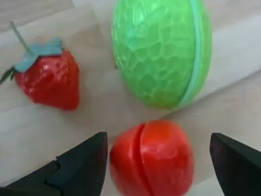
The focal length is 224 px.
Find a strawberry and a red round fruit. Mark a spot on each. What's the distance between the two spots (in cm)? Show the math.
Strawberry: at (47, 78), depth ~ 10.5 cm
Red round fruit: at (151, 162), depth ~ 10.2 cm
Gap in the image plane ~ 6.2 cm
Depth gap = 10.5 - 10.2 = 0.3 cm
Total distance = sqrt(gap in the image plane**2 + depth gap**2) = sqrt(6.2**2 + 0.3**2) = 6.2 cm
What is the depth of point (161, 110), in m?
0.14
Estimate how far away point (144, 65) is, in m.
0.10
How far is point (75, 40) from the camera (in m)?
0.13
